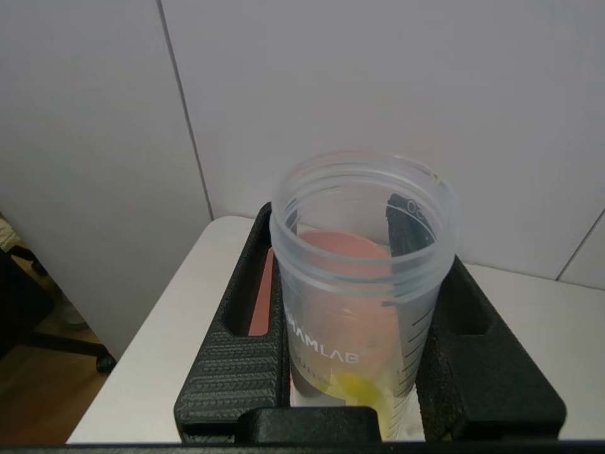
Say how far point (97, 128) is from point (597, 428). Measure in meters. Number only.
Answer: 0.571
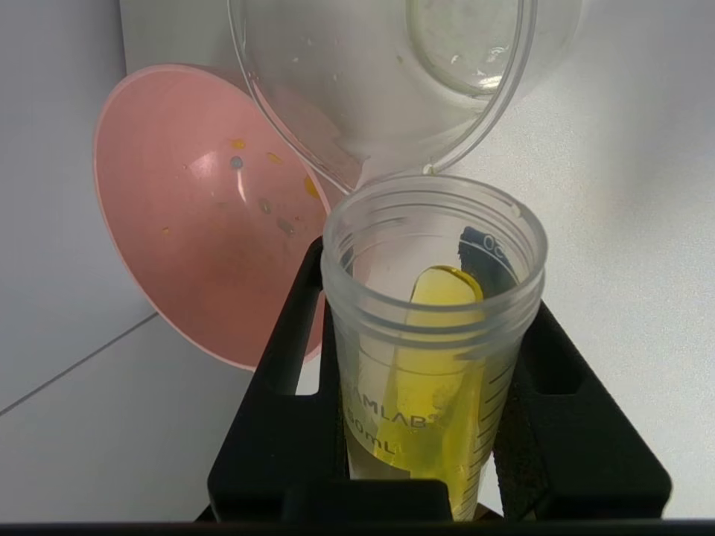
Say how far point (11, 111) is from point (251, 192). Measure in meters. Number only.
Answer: 0.132
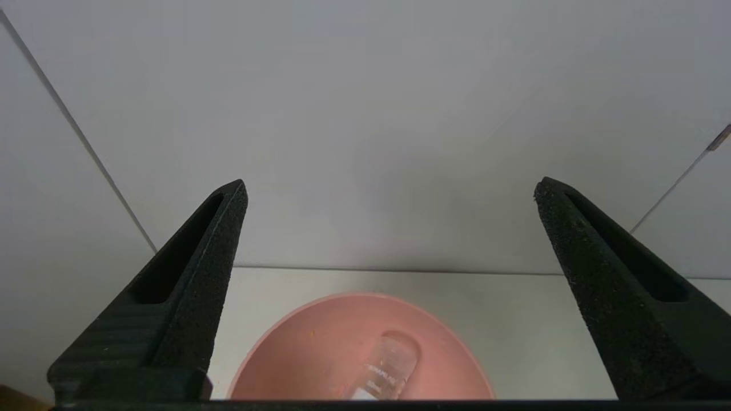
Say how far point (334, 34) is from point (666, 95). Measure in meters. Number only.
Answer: 0.193
